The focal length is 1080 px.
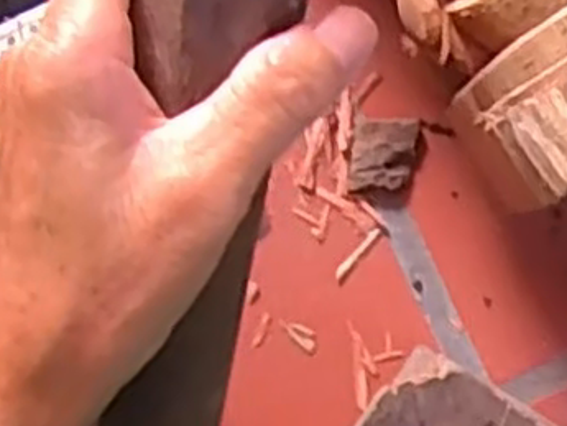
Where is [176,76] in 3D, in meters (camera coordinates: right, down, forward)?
(-0.026, -0.033, 0.258)

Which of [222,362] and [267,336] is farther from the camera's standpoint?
[267,336]

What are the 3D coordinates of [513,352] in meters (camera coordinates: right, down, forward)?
(0.133, 0.081, 0.640)

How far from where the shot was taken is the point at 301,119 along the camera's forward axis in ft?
0.830

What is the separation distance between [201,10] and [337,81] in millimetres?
36

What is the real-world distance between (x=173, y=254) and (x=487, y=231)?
16.60 inches

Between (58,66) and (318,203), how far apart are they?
40.7cm

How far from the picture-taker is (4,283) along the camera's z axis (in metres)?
0.253

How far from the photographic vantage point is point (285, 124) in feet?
0.823

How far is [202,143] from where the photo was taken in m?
0.247

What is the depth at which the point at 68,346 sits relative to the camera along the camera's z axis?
249 mm

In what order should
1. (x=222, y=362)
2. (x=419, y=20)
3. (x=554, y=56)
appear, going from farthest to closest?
1. (x=419, y=20)
2. (x=554, y=56)
3. (x=222, y=362)

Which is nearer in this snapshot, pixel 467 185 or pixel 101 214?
pixel 101 214

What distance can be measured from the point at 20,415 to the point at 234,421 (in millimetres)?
390

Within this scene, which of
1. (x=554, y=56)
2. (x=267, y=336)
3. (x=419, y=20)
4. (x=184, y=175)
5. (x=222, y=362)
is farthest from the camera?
(x=267, y=336)

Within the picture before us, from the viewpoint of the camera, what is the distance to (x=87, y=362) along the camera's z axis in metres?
0.252

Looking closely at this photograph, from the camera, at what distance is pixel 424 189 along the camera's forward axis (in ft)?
2.109

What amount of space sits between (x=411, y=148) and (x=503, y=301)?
0.341ft

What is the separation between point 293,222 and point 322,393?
3.96 inches

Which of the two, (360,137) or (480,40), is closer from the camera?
(480,40)

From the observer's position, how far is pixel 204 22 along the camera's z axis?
255mm

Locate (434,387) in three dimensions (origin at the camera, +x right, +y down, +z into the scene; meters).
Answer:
(0.076, 0.087, 0.554)

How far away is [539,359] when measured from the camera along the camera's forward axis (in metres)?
0.642
